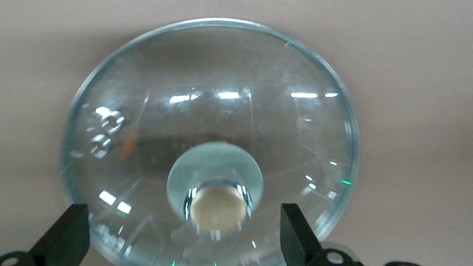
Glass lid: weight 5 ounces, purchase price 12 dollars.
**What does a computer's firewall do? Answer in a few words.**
Blocks unwanted network traffic

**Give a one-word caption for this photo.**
Lid

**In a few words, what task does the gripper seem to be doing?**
Reaching for a lid's knob

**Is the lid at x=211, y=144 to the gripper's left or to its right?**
right

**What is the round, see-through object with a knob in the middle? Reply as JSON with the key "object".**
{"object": "glass lid"}

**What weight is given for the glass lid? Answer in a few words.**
5 ounces

